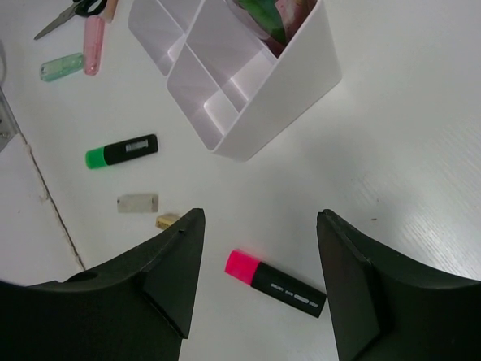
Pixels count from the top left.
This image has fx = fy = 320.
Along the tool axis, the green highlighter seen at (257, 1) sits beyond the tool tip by 11.8 cm.
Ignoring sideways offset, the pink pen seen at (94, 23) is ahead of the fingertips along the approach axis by 37.2 cm.
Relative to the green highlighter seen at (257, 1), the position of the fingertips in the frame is lower.
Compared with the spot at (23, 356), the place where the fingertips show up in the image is higher.
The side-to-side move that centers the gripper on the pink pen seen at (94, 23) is 23.7 cm left.
